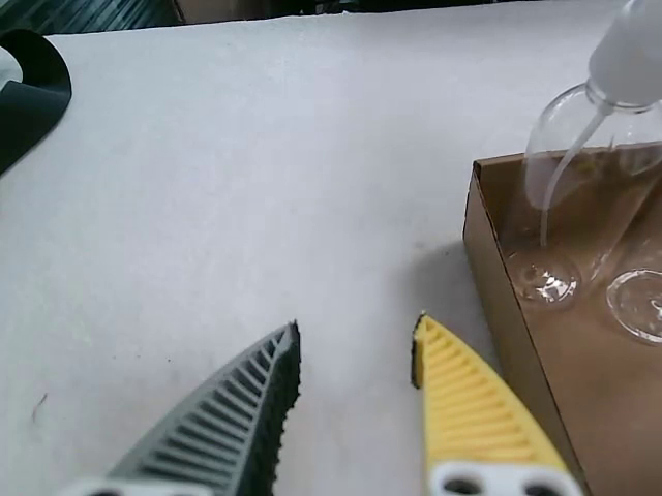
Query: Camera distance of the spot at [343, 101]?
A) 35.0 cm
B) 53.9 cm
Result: A
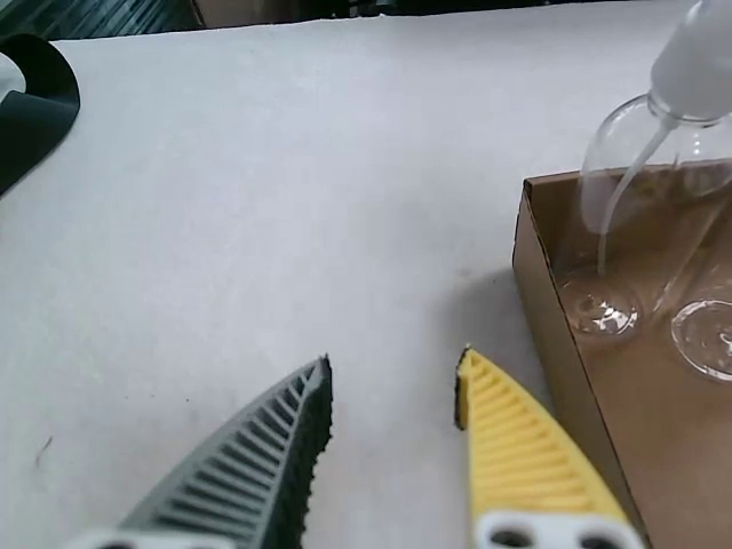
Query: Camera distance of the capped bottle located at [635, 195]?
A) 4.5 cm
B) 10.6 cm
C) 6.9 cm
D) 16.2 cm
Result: D
